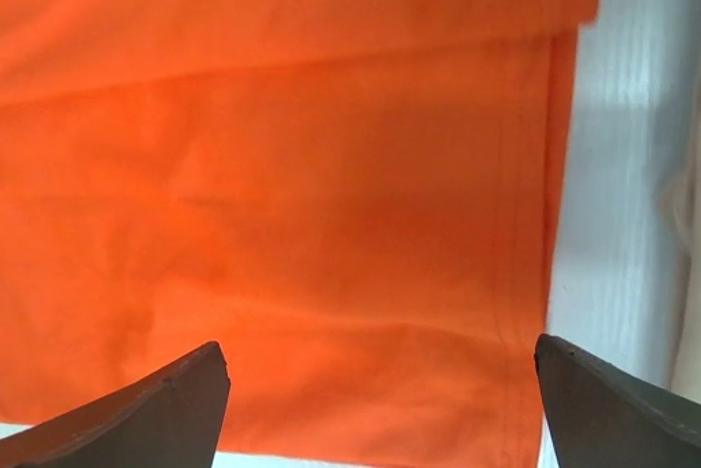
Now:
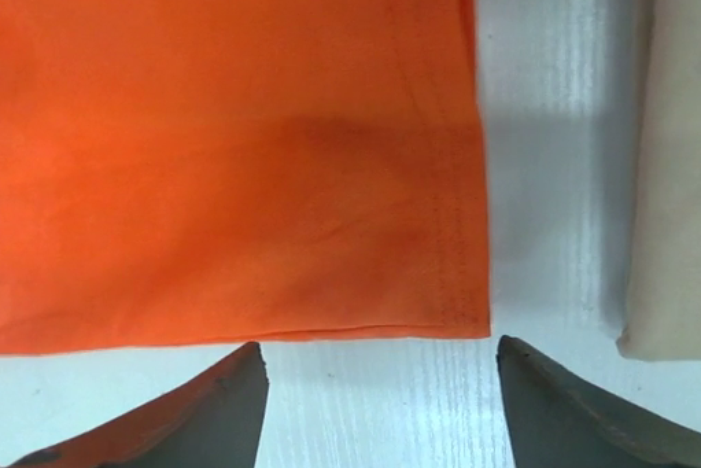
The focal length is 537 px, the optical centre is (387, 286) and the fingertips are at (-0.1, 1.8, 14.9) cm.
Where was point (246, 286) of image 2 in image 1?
[352, 427]
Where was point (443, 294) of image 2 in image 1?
[503, 457]
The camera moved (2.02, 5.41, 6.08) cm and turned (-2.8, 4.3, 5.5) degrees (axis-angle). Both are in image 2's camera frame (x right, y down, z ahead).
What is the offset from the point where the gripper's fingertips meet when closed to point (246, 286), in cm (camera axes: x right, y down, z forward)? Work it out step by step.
Same point in image 1: (352, 427)
Lens distortion: small
With the camera's turn undone = (352, 427) rotated by (2.8, -4.3, -5.5) degrees = (324, 405)
Disparity in y = 405 - 286 = 119 px
Pixels from centre = 405 - 286 = 119 px
Depth = (focal length × move down - pixels from centre × move ahead) / disparity = (537 × 5.41 - 119 × 6.08) / 119 = (2905.17 - 723.52) / 119 = 2181.65 / 119 = 18.3 cm
Right of the camera = (x - centre x) × depth / focal length = (246 - 387) × 18.3 / 537 = -4.8 cm
Down from the camera = (y - centre y) × depth / focal length = (286 - 286) × 18.3 / 537 = 0.0 cm
From the fingertips = (right, down, depth) - fingertips = (-4.8, 0.0, 18.3) - (-0.1, 1.8, 14.9) = (-4.7, -1.8, 3.4) cm
Is that point where the fingertips would close? no
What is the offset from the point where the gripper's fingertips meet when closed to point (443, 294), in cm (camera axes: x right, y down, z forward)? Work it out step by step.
Same point in image 1: (503, 457)
Lens distortion: small
With the camera's turn undone = (503, 457) rotated by (2.8, -4.3, -5.5) degrees = (474, 417)
Disparity in y = 417 - 294 = 123 px
Pixels from centre = 417 - 286 = 131 px
Depth = (focal length × move down - pixels from centre × move ahead) / disparity = (537 × 5.41 - 131 × 6.08) / 123 = (2905.17 - 796.48) / 123 = 2108.69 / 123 = 17.1 cm
Right of the camera = (x - centre x) × depth / focal length = (443 - 387) × 17.1 / 537 = 1.8 cm
Down from the camera = (y - centre y) × depth / focal length = (294 - 286) × 17.1 / 537 = 0.3 cm
From the fingertips = (right, down, depth) - fingertips = (1.8, 0.3, 17.1) - (-0.1, 1.8, 14.9) = (1.9, -1.5, 2.2) cm
Is that point where the fingertips would close? no
